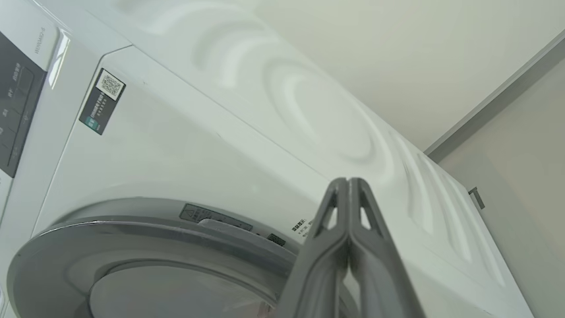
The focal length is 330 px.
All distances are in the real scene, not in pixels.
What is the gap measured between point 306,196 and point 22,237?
1.210 feet

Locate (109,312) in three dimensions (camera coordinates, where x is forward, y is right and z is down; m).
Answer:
(0.531, -0.267, 0.239)

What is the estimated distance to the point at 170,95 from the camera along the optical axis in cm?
32.5

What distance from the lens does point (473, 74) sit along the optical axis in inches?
32.92

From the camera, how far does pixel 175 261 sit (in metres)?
0.388

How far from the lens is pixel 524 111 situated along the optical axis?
2.685 ft

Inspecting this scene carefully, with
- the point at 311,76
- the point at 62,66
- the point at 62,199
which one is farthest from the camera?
the point at 311,76

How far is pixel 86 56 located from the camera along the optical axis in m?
0.314

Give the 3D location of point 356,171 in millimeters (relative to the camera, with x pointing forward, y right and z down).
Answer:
(448, 102, 16)

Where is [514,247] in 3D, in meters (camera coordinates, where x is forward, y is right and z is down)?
(0.598, 0.480, 0.181)

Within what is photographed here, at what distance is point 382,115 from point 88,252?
76.6 centimetres

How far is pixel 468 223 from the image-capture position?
62.2 cm

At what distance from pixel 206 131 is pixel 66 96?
130mm

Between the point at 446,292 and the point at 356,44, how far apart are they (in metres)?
0.654

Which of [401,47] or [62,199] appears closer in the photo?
[62,199]

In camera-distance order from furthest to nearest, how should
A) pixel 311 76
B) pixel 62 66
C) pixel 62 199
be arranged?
pixel 311 76
pixel 62 199
pixel 62 66

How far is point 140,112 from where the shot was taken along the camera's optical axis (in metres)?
0.329

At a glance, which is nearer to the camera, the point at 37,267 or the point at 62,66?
the point at 62,66

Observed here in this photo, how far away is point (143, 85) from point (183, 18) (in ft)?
0.646

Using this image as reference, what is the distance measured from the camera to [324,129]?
1.642 ft

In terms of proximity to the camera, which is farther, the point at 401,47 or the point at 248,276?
the point at 401,47

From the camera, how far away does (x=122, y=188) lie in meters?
0.375

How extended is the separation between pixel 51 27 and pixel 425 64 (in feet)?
2.599
